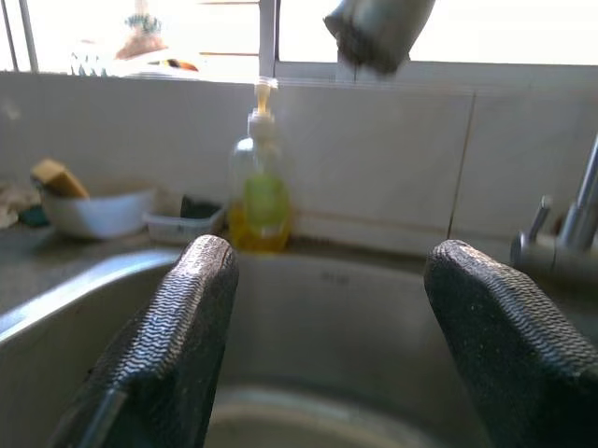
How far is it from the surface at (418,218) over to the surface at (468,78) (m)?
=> Around 0.174 metres
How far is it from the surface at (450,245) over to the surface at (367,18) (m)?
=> Around 0.129 metres
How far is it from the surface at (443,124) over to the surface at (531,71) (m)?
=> Around 0.124 metres
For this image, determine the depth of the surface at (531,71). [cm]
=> Around 42.7 centimetres
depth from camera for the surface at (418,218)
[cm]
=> Around 45.0 centimetres
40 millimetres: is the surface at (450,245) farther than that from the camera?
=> Yes
